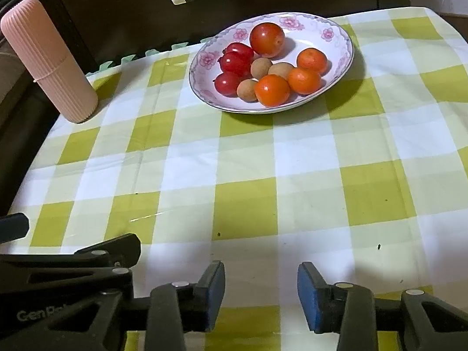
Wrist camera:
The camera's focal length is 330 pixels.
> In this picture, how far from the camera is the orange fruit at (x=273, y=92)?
30.1 cm.
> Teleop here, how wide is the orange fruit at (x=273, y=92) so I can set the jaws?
Somewhere near 3.4 cm.
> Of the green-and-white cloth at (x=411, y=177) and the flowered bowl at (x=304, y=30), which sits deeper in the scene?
The flowered bowl is the more distant one.
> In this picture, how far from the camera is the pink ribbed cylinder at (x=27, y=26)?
The camera is 26.1 cm from the pink ribbed cylinder at (x=27, y=26).
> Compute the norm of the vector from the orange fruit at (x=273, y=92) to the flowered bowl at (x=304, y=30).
They're about 13.1 cm apart.
